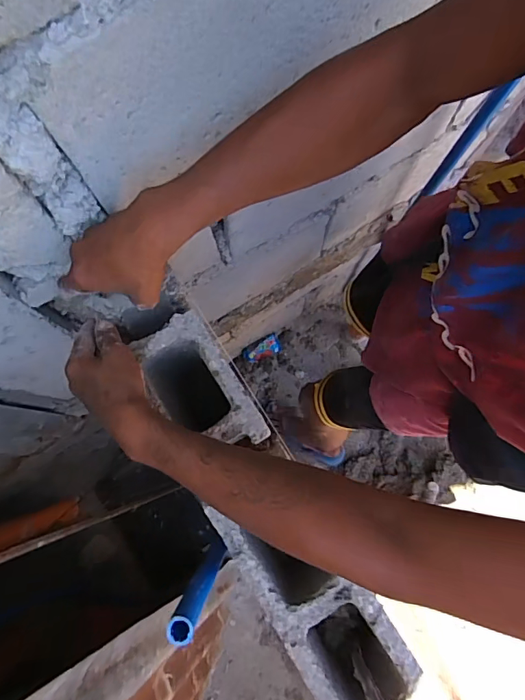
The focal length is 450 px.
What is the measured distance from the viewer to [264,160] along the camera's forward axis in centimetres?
33.4

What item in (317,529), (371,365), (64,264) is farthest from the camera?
(371,365)

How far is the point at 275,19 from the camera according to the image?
324 millimetres

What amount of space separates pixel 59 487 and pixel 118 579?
289mm

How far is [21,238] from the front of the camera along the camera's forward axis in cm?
36.9

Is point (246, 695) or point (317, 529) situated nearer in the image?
point (317, 529)

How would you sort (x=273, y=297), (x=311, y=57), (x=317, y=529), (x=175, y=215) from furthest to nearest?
(x=273, y=297)
(x=311, y=57)
(x=175, y=215)
(x=317, y=529)

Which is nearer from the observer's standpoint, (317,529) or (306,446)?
(317,529)

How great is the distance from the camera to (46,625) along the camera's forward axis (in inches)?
40.89

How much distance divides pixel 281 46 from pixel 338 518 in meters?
0.354

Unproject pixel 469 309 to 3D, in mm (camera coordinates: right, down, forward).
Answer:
(173, -34, 378)

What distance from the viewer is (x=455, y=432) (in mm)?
501

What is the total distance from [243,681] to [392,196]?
4.067 ft

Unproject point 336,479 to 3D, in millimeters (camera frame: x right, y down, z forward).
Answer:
(56, 98, 342)

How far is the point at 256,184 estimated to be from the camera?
13.58 inches

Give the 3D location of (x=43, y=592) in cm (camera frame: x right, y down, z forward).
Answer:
(-53.0, 58.8, 109.5)

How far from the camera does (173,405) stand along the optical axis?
530 mm

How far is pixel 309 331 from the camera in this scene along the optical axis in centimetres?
134.6

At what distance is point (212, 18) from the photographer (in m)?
0.293

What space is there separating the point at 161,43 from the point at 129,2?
36 millimetres

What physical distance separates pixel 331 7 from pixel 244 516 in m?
0.385

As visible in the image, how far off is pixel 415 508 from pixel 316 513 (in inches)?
2.62

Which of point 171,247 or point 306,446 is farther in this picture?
point 306,446
